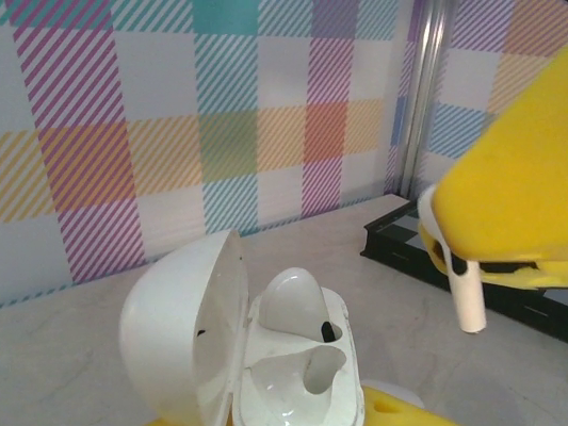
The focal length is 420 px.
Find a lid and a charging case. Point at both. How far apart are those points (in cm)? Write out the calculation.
Lid: pixel (184, 313), depth: about 5.7 cm
Charging case: pixel (203, 361), depth: about 6.0 cm
Gap in the image plane: about 0.8 cm
Depth gap = 6.0 - 5.7 = 0.3 cm
Distance = sqrt(gap in the image plane^2 + depth gap^2) = sqrt(0.8^2 + 0.3^2) = 0.9 cm
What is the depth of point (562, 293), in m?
0.429
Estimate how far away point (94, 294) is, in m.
0.451
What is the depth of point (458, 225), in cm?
7.6
